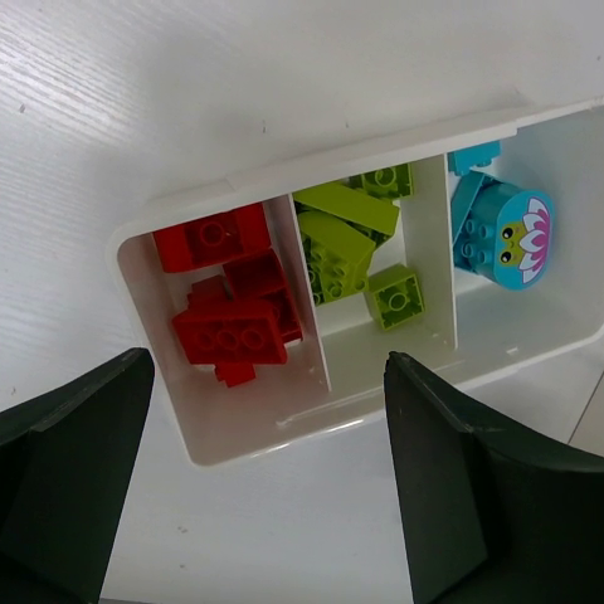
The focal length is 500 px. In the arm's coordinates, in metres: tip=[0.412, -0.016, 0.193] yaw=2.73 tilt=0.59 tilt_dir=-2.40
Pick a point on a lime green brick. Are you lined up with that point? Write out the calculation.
Lime green brick: pixel (394, 296)
Going straight down, the gripper lands at: (208, 258)
Offset right in the picture ≈ 0.124 m
Offset up in the picture ≈ -0.039 m
Picture right, in the arm's axes = (cos(yaw), sin(yaw)) = (cos(2.73), sin(2.73)) = (-0.916, 0.400)
Picture up, in the arm's axes = (-sin(yaw), cos(yaw)) = (-0.400, -0.916)
Move = offset right × picture right + offset up × picture up = 0.124 × (-0.916, 0.400) + (-0.039) × (-0.400, -0.916) = (-0.098, 0.085) m
Target = tip + move = (0.412, -0.016) + (-0.098, 0.085) = (0.314, 0.069) m
Length of the move = √((-0.098)² + 0.085²) = 0.130 m
Lined up (within 0.02 m)? 0.130 ≥ 0.02, so no
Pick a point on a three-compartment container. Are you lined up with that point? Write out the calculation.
Three-compartment container: pixel (480, 330)
Going straight down, the gripper lands at: (208, 258)
Offset right in the picture ≈ 0.177 m
Offset up in the picture ≈ -0.059 m
Picture right, in the arm's axes = (cos(yaw), sin(yaw)) = (cos(2.73), sin(2.73)) = (-0.916, 0.400)
Picture up, in the arm's axes = (-sin(yaw), cos(yaw)) = (-0.400, -0.916)
Move = offset right × picture right + offset up × picture up = 0.177 × (-0.916, 0.400) + (-0.059) × (-0.400, -0.916) = (-0.139, 0.125) m
Target = tip + move = (0.412, -0.016) + (-0.139, 0.125) = (0.273, 0.109) m
Length of the move = √((-0.139)² + 0.125²) = 0.187 m
Lined up (within 0.02 m)? 0.187 ≥ 0.02, so no
